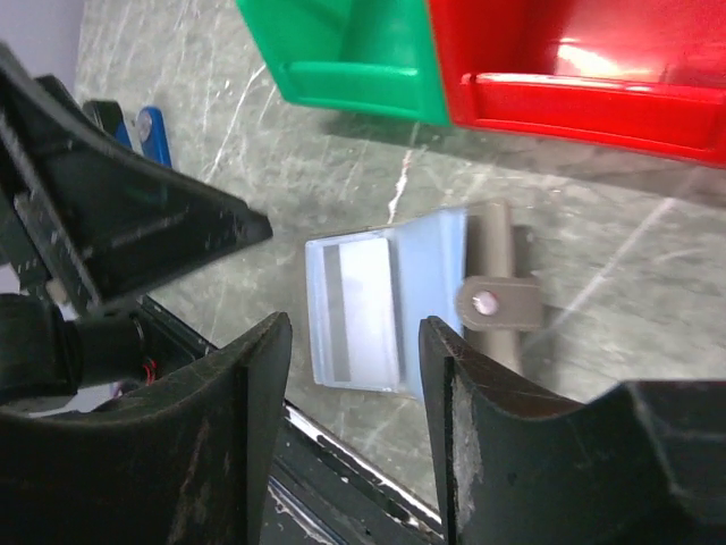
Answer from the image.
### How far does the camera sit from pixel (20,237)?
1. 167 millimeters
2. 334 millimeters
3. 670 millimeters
1

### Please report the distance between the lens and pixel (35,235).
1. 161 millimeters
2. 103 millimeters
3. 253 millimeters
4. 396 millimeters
1

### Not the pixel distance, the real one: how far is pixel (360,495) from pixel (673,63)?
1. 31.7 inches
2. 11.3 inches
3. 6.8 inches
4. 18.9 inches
2

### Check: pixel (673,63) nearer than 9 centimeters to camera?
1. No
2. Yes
1

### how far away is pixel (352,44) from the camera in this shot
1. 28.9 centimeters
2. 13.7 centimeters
1

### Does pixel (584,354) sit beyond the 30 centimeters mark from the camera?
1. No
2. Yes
1

